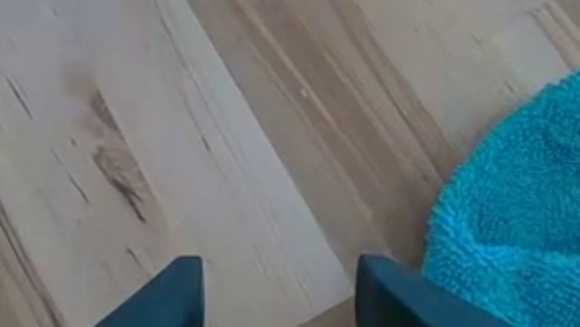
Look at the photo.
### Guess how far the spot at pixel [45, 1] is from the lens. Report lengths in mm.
The depth is 243 mm.

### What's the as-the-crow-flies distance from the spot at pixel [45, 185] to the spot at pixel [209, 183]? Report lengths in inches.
Close to 2.3 in.

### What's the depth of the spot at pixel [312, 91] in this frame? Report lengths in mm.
I'd say 236 mm.

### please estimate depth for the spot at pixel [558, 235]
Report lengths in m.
About 0.216 m from the camera.

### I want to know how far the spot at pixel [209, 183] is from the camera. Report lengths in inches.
About 8.9 in from the camera.

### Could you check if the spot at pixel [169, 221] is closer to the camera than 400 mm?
yes

